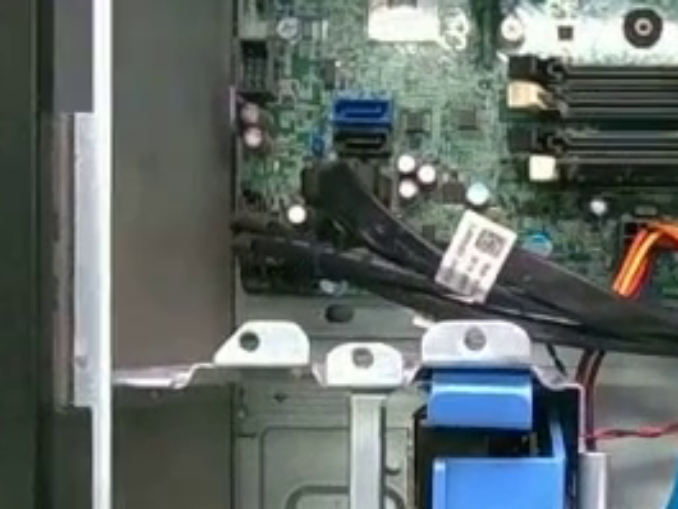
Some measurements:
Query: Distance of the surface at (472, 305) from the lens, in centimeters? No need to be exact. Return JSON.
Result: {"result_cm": 24}
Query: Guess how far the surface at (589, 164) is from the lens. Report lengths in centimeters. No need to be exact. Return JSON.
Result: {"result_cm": 28}
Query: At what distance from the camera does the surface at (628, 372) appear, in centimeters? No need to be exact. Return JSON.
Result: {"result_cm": 30}
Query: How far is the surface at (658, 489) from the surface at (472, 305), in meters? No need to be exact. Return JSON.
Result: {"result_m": 0.11}
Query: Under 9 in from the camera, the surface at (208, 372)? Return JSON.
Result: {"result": true}
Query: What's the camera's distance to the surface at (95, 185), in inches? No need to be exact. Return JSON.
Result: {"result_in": 6}
